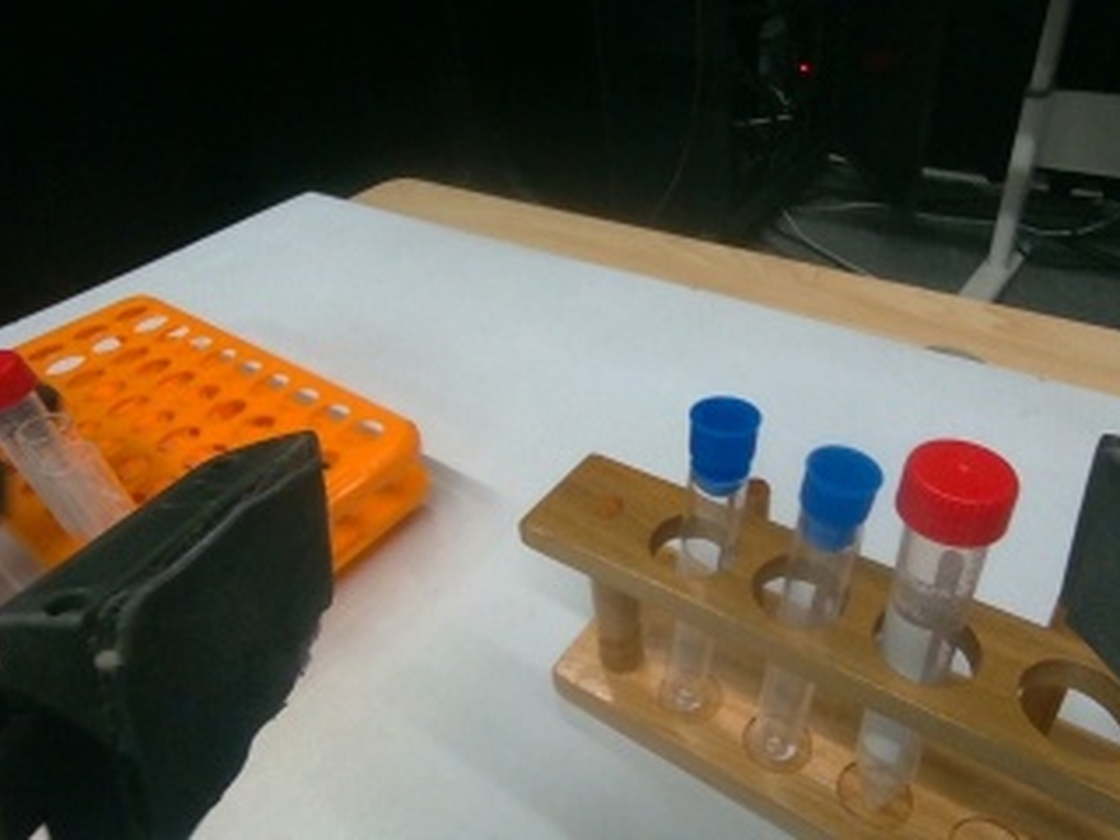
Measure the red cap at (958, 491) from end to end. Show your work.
Real span ≈ 2.0 cm
Edge pixels: (943, 544), (971, 446)
Span in the image = √((971 − 943)² + (544 − 446)²) = 102 px
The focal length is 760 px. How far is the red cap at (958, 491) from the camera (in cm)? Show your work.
Depth = focal length × real span / span in the image = 760 × 2.0 / 102 = 14.9 cm
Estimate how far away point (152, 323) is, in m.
0.429
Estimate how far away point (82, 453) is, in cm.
23.9
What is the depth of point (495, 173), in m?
1.691
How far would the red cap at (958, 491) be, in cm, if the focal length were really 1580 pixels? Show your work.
Depth = focal length × real span / span in the image = 1580 × 2.0 / 102 = 31.0 cm
